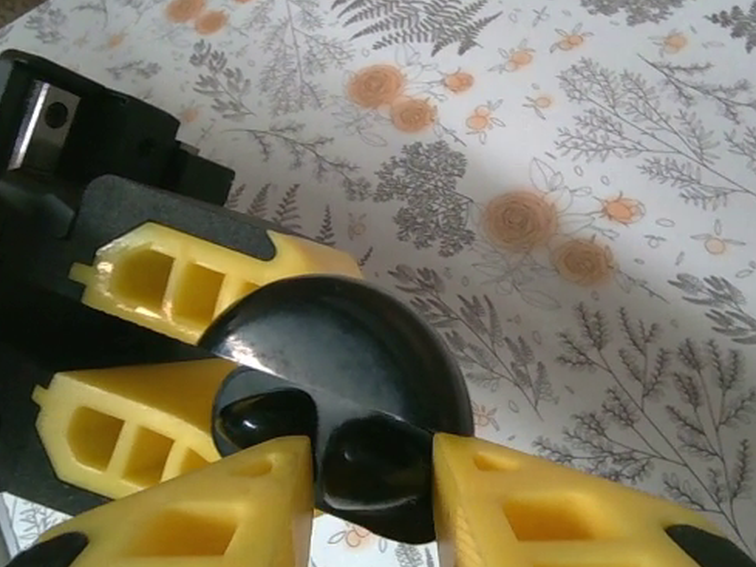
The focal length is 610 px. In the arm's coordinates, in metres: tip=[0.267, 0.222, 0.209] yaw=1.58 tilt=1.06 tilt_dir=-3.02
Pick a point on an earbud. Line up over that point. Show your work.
Earbud: pixel (368, 458)
Going straight down, the gripper lands at: (372, 462)
Gap right in the image: about 0.000 m
Gap up in the image: about 0.000 m
Image right, in the arm's axes = (cos(yaw), sin(yaw)) = (cos(1.58), sin(1.58)) = (-0.009, 1.000)
Image up, in the arm's axes = (-sin(yaw), cos(yaw)) = (-1.000, -0.009)
Move = gap right * image right + gap up * image up = 0.000 * (-0.009, 1.000) + 0.000 * (-1.000, -0.009) = (0.000, 0.000) m
Target = tip + move = (0.267, 0.222) + (0.000, 0.000) = (0.267, 0.222) m
Distance to move = sqrt(0.000^2 + 0.000^2) = 0.000 m
Lined up already (within 0.02 m)? 0.000 < 0.02, so yes
